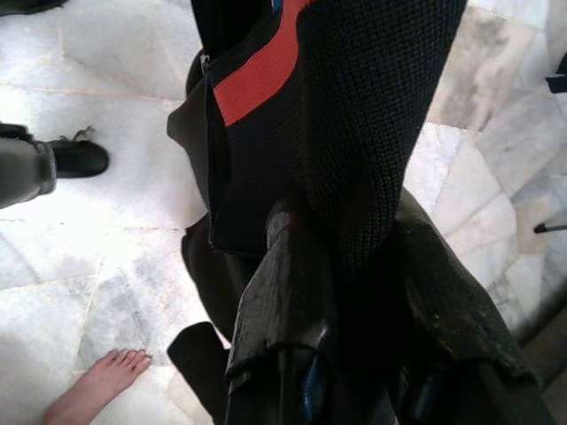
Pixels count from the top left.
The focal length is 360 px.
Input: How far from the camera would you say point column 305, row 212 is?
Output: 6.9 centimeters
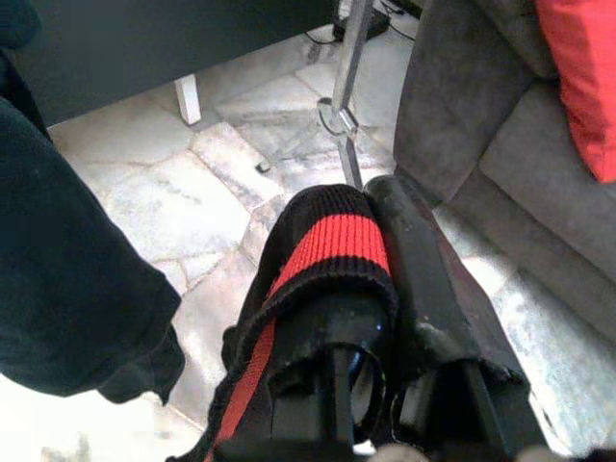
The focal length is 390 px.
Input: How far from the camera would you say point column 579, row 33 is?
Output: 44.7 centimeters
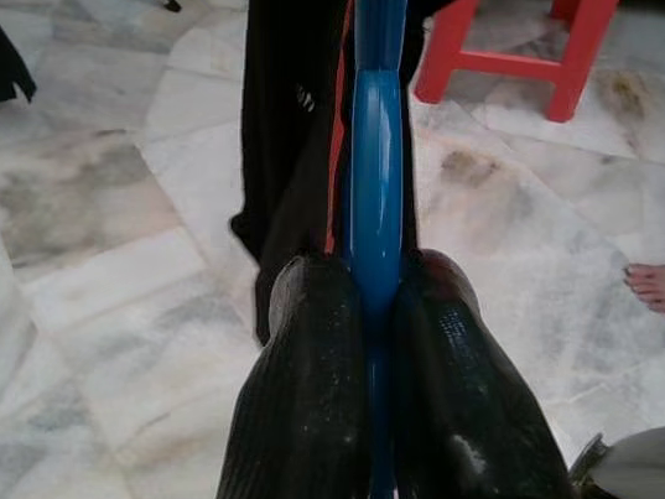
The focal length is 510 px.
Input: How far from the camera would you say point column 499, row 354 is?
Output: 6.7 centimeters
